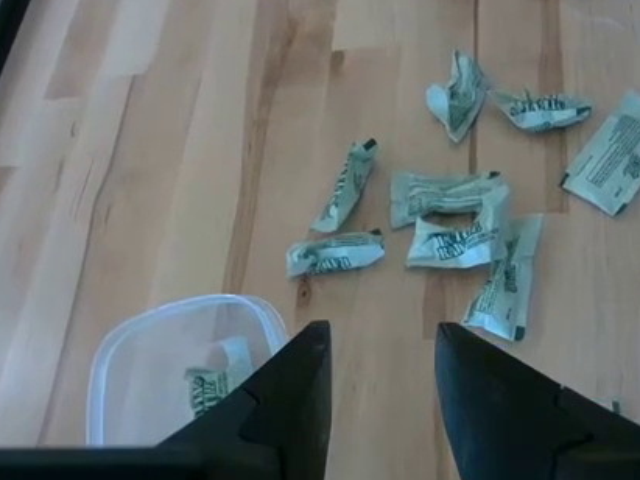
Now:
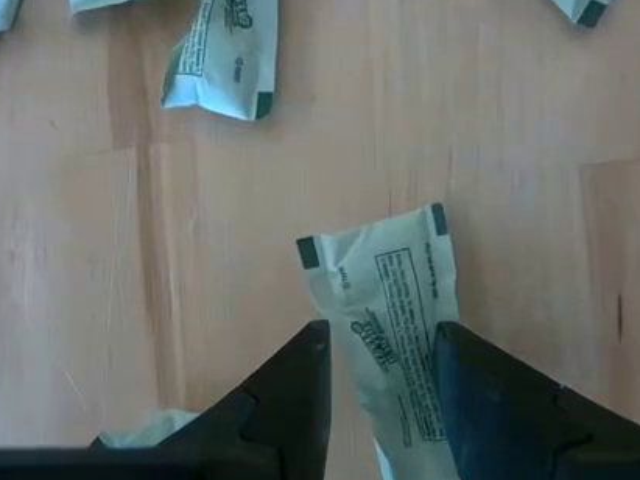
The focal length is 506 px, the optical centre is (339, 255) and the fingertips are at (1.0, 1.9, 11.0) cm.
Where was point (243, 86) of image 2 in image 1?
[510, 322]
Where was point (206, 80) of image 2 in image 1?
[492, 316]
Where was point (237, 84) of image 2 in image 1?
[507, 321]
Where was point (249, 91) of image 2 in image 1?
[512, 324]
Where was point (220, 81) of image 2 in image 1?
[499, 318]
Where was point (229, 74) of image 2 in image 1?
[504, 315]
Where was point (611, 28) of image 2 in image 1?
out of view
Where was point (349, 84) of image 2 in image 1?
[566, 330]
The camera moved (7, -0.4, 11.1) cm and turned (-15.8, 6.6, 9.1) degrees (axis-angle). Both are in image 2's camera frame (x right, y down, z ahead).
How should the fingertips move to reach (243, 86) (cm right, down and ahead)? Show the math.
Match in image 1: (510, 322)
Lens distortion: small
With the camera's turn undone = (510, 322) rotated by (15.8, -6.6, -9.1) degrees = (445, 159)
Shift in x = 445 - 243 = 202 px
Pixels from centre = 445 - 339 = 106 px
Depth = (focal length * move right - pixels from centre * move ahead) / shift = (506 * 7 - 106 * 11.1) / 202 = (3542 - 1176.6) / 202 = 2365.4 / 202 = 11.7 cm
Right of the camera = (x - centre x) * depth / focal length = (243 - 339) * 11.7 / 506 = -2.2 cm
Down from the camera = (y - centre y) * depth / focal length = (86 - 255) * 11.7 / 506 = -3.9 cm
Offset = (right, down, depth) - fingertips = (-2.2, -3.9, 11.7) - (1.0, 1.9, 11.0) = (-3.2, -5.8, 0.7) cm
Would the fingertips close on that exact spot? no
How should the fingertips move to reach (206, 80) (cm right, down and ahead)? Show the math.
Match in image 1: (492, 316)
Lens distortion: small
With the camera's turn undone = (492, 316) rotated by (15.8, -6.6, -9.1) degrees = (428, 156)
Shift in x = 428 - 206 = 222 px
Pixels from centre = 428 - 339 = 89 px
Depth = (focal length * move right - pixels from centre * move ahead) / shift = (506 * 7 - 89 * 11.1) / 222 = (3542 - 987.9) / 222 = 2554.1 / 222 = 11.5 cm
Right of the camera = (x - centre x) * depth / focal length = (206 - 339) * 11.5 / 506 = -3.0 cm
Down from the camera = (y - centre y) * depth / focal length = (80 - 255) * 11.5 / 506 = -4.0 cm
Offset = (right, down, depth) - fingertips = (-3.0, -4.0, 11.5) - (1.0, 1.9, 11.0) = (-4.0, -5.9, 0.5) cm
Would the fingertips close on that exact spot? no
